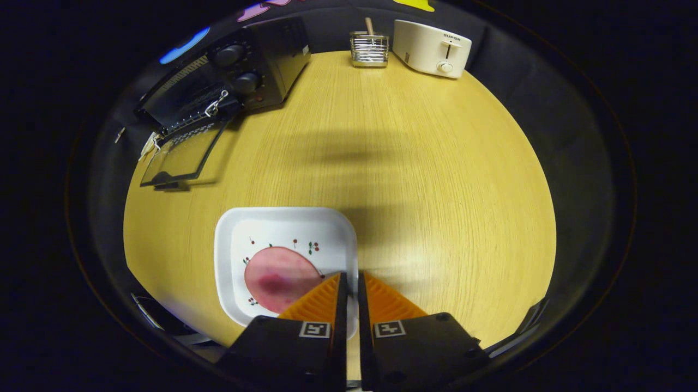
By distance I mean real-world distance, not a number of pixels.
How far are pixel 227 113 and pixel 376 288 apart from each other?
317 millimetres

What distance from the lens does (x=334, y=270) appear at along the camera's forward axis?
0.142 m

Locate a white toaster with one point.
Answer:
(431,46)

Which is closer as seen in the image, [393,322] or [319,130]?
[393,322]

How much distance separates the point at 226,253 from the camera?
142 millimetres

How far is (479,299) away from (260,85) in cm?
39.4

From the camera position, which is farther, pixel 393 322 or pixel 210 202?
pixel 210 202

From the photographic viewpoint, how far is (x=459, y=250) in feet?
0.470

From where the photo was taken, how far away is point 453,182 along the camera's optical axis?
0.172 meters

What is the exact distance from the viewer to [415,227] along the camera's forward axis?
155 millimetres

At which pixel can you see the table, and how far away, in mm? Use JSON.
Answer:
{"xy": [414, 163], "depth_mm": 182}

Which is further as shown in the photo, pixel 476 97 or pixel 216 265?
pixel 476 97

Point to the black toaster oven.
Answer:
[240, 71]

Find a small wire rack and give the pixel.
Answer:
(369,49)

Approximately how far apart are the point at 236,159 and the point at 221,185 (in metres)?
0.047

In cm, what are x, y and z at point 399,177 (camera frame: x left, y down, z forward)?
(-4.7, -2.5, 17.6)

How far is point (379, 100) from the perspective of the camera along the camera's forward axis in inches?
9.01

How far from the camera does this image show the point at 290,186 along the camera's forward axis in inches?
6.94

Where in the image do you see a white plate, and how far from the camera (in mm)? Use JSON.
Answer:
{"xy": [229, 261], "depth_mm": 142}

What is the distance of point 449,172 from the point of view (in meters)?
0.177

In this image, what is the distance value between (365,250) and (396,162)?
109 mm

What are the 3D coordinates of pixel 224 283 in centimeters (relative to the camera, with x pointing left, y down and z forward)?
(13.9, 10.5, 12.5)
